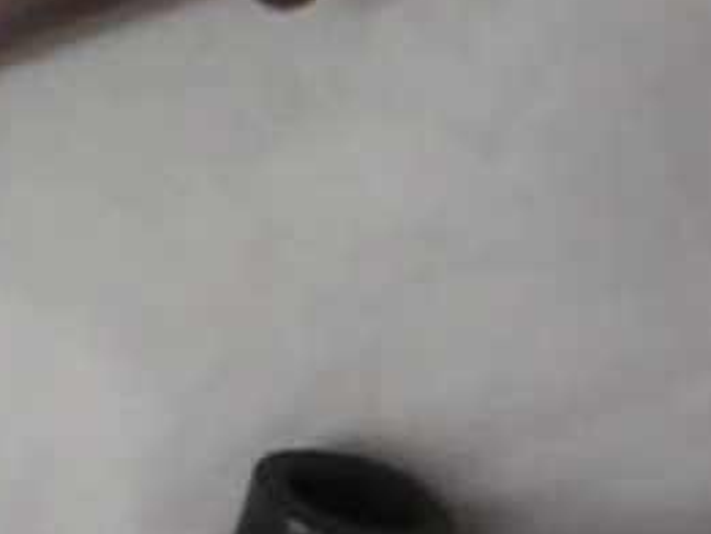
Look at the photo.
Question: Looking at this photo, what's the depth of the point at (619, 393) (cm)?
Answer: Around 11.4 cm.

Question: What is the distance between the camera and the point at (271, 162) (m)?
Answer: It's roughly 0.120 m from the lens.

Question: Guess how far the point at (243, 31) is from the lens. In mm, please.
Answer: Depth: 119 mm.

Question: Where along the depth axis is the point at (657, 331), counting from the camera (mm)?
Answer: The point at (657, 331) sits about 113 mm away.

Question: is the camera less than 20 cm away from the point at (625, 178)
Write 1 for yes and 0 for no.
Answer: 1

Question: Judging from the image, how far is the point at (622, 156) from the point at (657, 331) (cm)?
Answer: Best guess: 1.5 cm.

